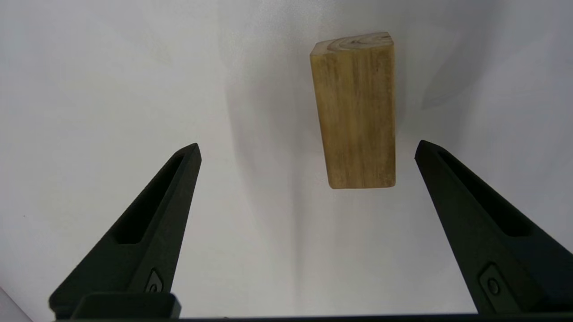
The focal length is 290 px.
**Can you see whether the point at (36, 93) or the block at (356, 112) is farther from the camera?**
The point at (36, 93)

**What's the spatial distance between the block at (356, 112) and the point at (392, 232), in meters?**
Around 0.101 m

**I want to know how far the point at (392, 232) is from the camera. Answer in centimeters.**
Around 17.6 cm

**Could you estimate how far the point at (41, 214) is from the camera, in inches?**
Around 9.2 in

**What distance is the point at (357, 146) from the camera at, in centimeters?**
Around 11.2 cm

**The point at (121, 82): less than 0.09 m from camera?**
Nope

